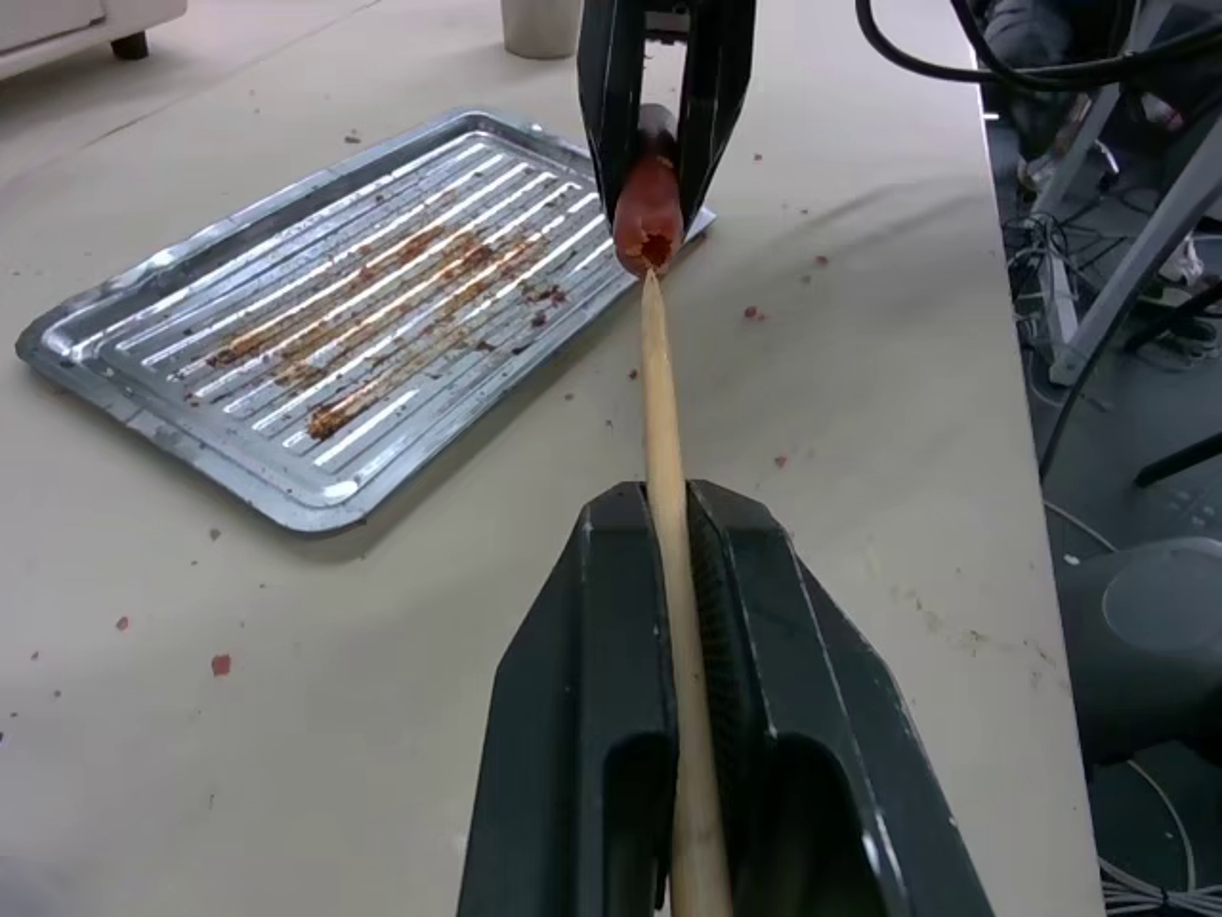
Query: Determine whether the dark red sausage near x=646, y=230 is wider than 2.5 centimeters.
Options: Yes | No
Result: No
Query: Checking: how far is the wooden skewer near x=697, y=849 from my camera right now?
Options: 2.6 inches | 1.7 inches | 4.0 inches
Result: 2.6 inches
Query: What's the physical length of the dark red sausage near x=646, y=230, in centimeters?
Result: 2.5 centimeters
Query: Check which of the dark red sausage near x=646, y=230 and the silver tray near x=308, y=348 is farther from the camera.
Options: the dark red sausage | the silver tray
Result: the silver tray
